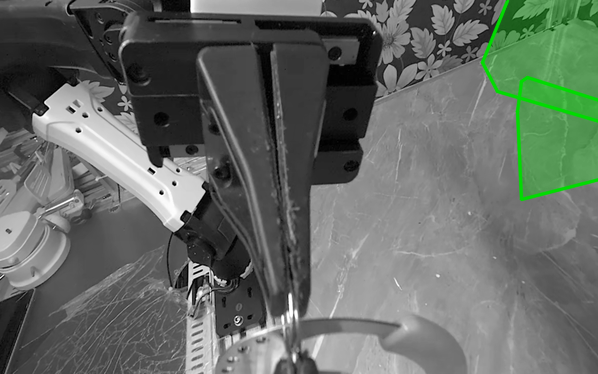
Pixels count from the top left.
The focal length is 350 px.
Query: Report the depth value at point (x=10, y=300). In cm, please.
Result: 64 cm
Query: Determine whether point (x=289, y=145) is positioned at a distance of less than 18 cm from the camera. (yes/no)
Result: yes
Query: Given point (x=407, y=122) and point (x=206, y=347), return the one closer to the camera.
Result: point (x=206, y=347)
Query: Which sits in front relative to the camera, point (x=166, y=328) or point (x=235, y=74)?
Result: point (x=235, y=74)
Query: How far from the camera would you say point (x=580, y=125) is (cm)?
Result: 54 cm
